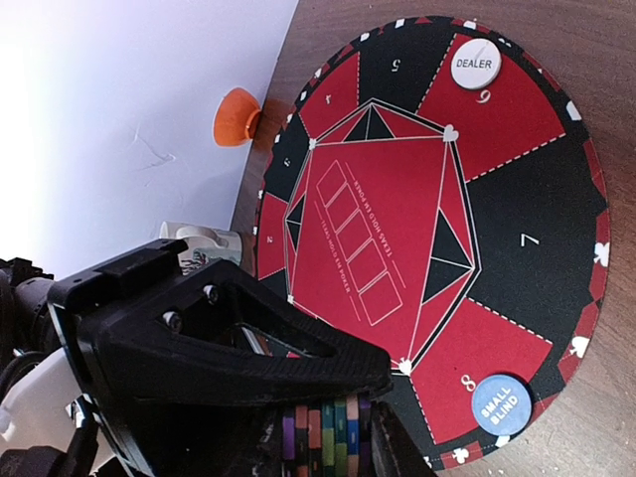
How far off is the point at (398, 94) from whoever took this picture? (Unit: m) No need to be exact.
About 0.31 m
Which is closer to the camera if you compare the point at (241, 319) and the point at (255, 76)?
The point at (241, 319)
The point at (473, 223) vs the point at (302, 44): is the first one nearer the camera? Yes or no?
Yes
What's farther from the viewpoint: the point at (432, 288) or the point at (190, 291)?
The point at (432, 288)
What's the length of the vector from the point at (432, 288) to the point at (190, 291)? (Unit: m) No need to be exact.
About 0.21 m
